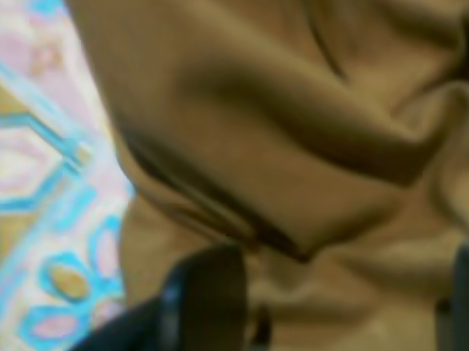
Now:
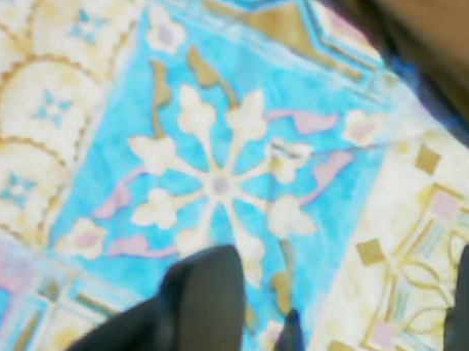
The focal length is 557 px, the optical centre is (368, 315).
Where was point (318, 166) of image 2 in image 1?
out of view
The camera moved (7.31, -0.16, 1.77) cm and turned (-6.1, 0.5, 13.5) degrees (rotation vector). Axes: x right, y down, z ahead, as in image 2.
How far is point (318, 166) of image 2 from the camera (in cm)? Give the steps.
Same point in image 1: out of view, so can't triangulate
Depth ≈ 17.8 cm
